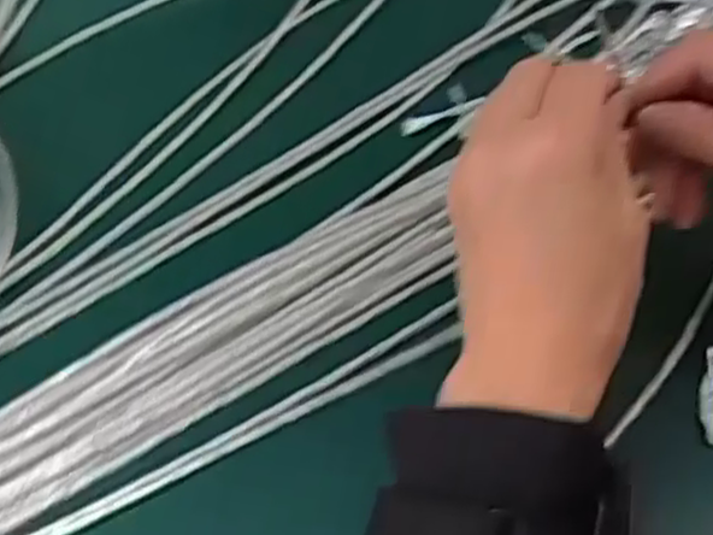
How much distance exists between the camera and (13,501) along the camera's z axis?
40.3 centimetres

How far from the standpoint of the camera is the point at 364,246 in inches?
17.76

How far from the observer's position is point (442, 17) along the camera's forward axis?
55.9 centimetres

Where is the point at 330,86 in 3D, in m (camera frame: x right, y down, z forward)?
(-0.015, -0.103, 0.531)

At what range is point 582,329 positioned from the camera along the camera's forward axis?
1.013ft

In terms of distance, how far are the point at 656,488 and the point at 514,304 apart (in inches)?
7.11

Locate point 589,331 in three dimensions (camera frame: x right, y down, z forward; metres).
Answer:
(0.077, 0.021, 0.309)

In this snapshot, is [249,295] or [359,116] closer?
[249,295]

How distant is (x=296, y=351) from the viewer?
43.1cm

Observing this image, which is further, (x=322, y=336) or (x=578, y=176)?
(x=322, y=336)

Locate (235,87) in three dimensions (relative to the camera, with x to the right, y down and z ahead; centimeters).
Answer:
(-6.8, -10.2, 53.3)

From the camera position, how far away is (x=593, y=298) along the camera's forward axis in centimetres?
30.9

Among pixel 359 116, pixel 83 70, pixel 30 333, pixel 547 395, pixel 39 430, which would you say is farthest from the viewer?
pixel 83 70

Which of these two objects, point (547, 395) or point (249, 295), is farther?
point (249, 295)

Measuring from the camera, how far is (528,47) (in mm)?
525

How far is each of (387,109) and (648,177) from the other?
176mm

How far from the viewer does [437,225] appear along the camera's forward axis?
0.454m

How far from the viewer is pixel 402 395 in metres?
0.435

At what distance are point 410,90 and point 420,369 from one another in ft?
0.561

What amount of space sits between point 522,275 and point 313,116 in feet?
0.775

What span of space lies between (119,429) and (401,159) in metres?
0.195

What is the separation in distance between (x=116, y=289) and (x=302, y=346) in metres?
0.103

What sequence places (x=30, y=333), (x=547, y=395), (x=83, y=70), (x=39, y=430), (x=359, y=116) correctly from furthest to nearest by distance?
(x=83, y=70), (x=359, y=116), (x=30, y=333), (x=39, y=430), (x=547, y=395)
